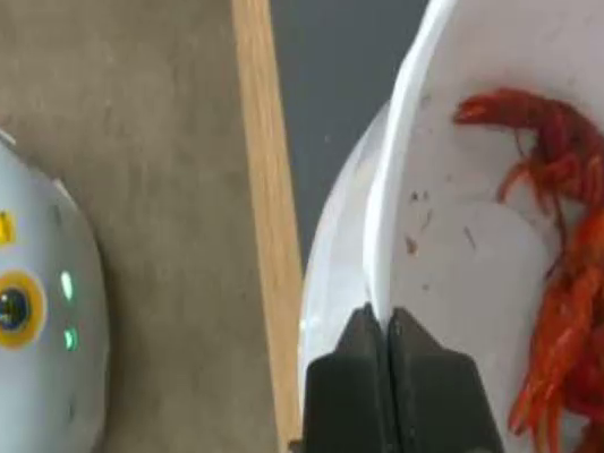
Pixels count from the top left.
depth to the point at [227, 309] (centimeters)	105
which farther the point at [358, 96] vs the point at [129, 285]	point at [129, 285]
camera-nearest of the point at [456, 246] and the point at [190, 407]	point at [456, 246]
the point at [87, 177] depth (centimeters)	111
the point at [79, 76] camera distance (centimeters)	114
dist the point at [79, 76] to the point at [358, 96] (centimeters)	97
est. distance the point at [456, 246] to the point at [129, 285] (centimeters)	94
